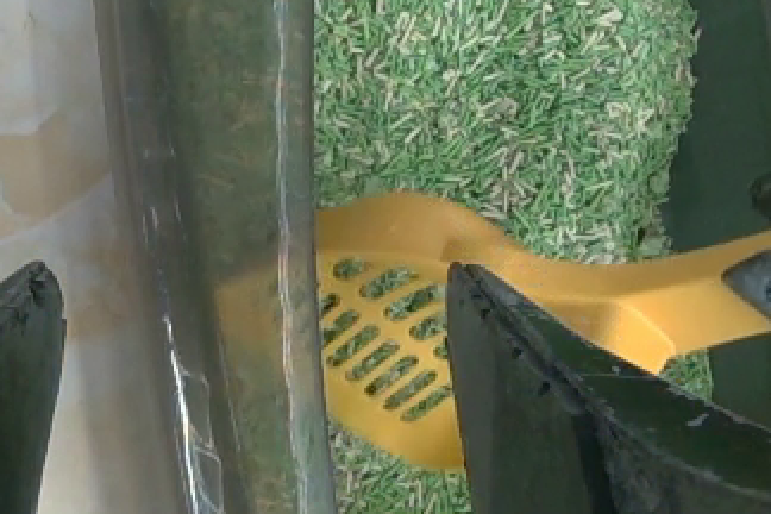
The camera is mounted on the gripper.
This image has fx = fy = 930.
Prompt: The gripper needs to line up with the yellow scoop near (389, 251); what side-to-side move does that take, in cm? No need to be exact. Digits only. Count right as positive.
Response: +3

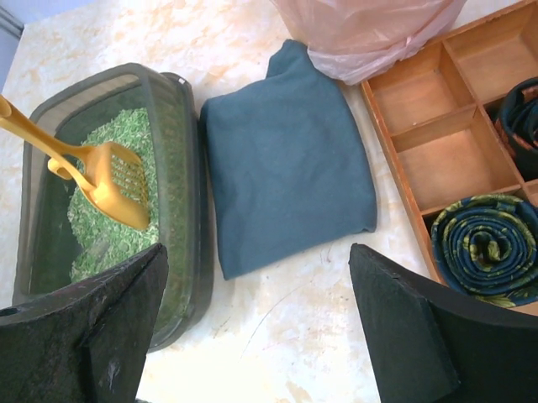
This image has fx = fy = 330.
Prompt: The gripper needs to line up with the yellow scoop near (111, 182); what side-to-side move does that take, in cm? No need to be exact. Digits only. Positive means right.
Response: -17

